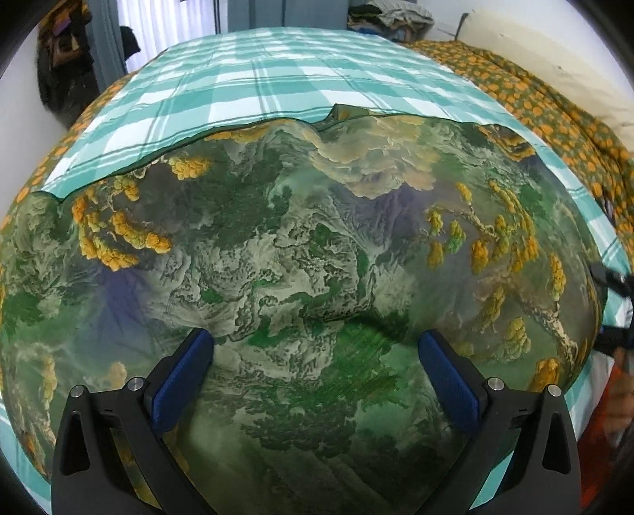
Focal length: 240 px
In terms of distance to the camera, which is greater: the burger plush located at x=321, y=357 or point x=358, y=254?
No burger plush in view, so I can't say.
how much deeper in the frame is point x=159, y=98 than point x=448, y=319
Point x=159, y=98 is 206 mm farther back.
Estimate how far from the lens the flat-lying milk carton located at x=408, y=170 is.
The camera can't see the flat-lying milk carton from here.
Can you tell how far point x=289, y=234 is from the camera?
That's 130 mm.
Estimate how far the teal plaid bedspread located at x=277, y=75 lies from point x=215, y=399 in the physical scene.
Just about 524 mm.
